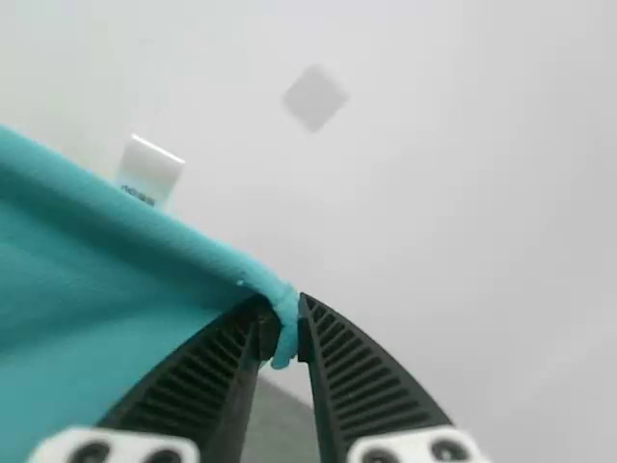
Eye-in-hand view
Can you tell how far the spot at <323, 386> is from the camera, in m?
0.094 m
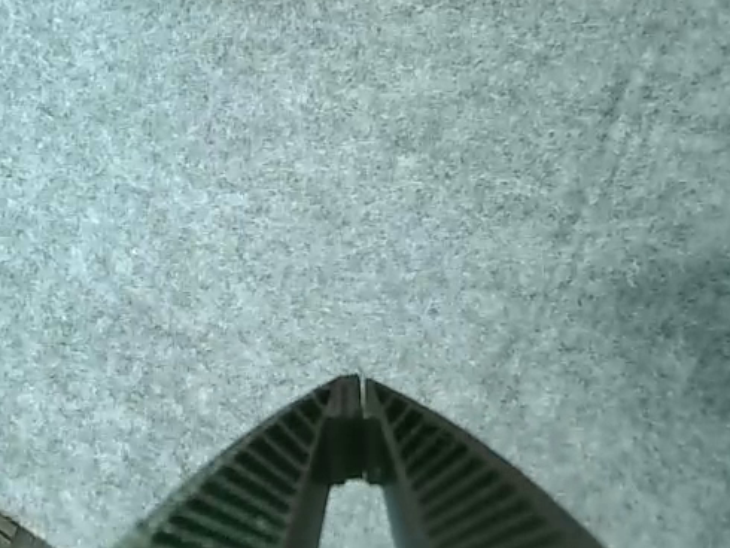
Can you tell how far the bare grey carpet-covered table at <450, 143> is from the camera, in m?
0.234 m
